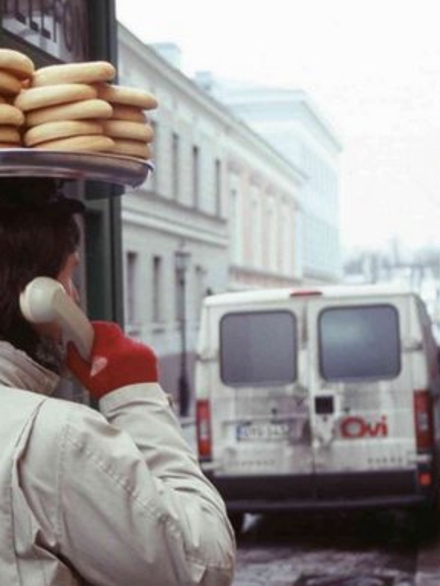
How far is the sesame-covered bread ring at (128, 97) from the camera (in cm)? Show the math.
Edges: (99, 90), (157, 102)
True size ~ 12.6 cm
Size in the image = sqrt((157 - 99)**2 + (102 - 90)**2) = 59 px
Focal length ~ 1410 px
Depth = focal length * true size / size in the image = 1410 * 12.6 / 59 = 301.1 cm
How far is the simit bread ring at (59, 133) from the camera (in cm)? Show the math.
Edges: (23, 138), (101, 124)
True size ~ 15.5 cm
Size in the image = sqrt((101 - 23)**2 + (138 - 124)**2) = 79 px
Depth = focal length * true size / size in the image = 1410 * 15.5 / 79 = 276.6 cm
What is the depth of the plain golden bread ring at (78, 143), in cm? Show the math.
Edges: (34, 147), (114, 146)
True size ~ 15.5 cm
Size in the image = sqrt((114 - 34)**2 + (147 - 146)**2) = 80 px
Depth = focal length * true size / size in the image = 1410 * 15.5 / 80 = 273.2 cm
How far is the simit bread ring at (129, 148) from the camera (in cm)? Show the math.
Edges: (114, 146), (151, 152)
True size ~ 7.9 cm
Size in the image = sqrt((151 - 114)**2 + (152 - 146)**2) = 37 px
Depth = focal length * true size / size in the image = 1410 * 7.9 / 37 = 301.1 cm
